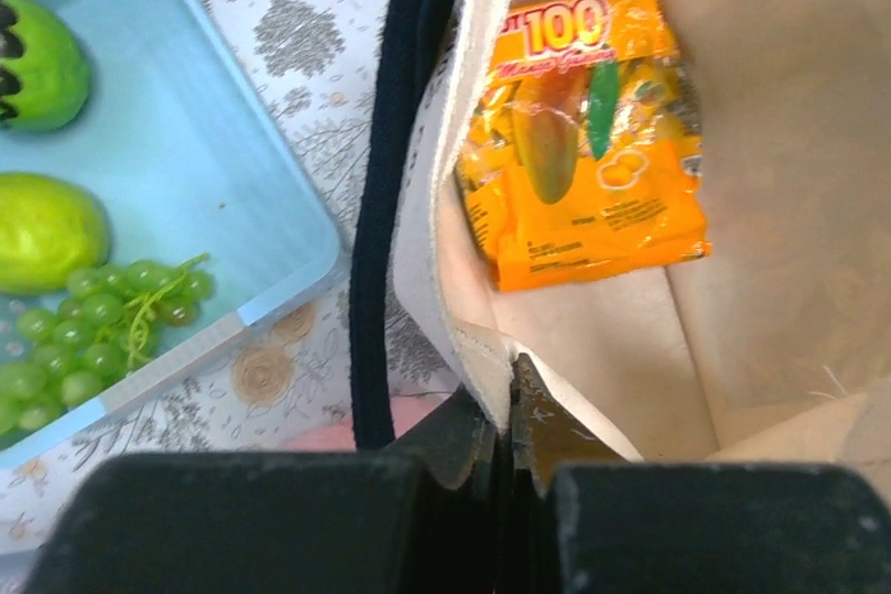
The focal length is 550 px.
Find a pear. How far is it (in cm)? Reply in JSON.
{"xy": [27, 230], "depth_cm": 29.9}
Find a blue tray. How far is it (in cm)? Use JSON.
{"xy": [212, 173], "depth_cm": 36.5}
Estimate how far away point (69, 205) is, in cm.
31.9
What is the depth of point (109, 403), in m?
0.269
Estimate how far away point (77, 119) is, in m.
0.366
